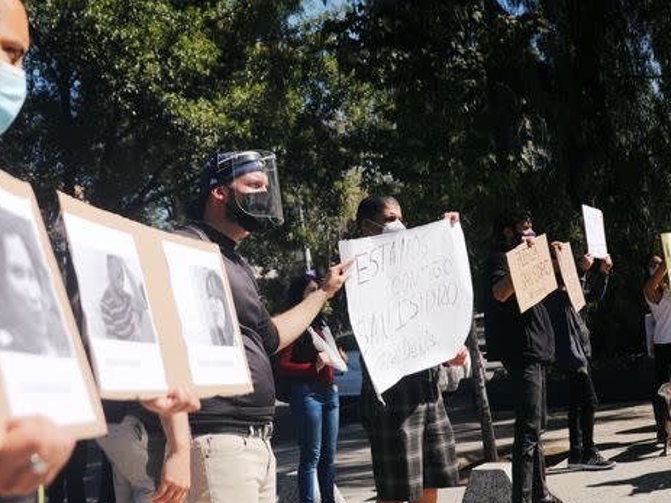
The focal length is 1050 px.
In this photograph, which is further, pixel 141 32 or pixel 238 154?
pixel 141 32

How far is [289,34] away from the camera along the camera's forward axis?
654 inches

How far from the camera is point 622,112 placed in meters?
14.4

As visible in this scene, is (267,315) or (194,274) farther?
(267,315)

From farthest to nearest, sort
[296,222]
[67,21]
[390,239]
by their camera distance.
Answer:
[296,222]
[67,21]
[390,239]

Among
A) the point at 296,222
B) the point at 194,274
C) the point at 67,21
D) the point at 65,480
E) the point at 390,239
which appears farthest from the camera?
the point at 296,222

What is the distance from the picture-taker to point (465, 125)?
12.5 metres

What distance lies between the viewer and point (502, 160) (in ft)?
40.3

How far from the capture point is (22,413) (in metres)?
1.38

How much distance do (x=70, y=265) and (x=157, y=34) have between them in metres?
19.8

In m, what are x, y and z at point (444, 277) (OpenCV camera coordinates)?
(0.53, 0.13, 5.17)

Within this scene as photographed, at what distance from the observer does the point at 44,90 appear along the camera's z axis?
2279 centimetres

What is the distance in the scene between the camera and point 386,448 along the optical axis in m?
5.04

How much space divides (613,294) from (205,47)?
10881mm

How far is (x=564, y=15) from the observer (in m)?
13.7

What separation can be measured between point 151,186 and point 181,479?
73.4ft

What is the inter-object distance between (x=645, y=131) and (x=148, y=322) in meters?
13.2

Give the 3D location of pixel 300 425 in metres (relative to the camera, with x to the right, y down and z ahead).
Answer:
(-0.25, 1.24, 7.54)

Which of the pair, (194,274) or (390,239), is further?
(390,239)

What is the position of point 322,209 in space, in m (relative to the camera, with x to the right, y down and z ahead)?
(-0.37, -1.18, 29.63)

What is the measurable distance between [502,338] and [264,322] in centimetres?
329

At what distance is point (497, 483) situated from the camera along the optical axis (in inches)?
283

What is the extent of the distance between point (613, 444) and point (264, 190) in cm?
786
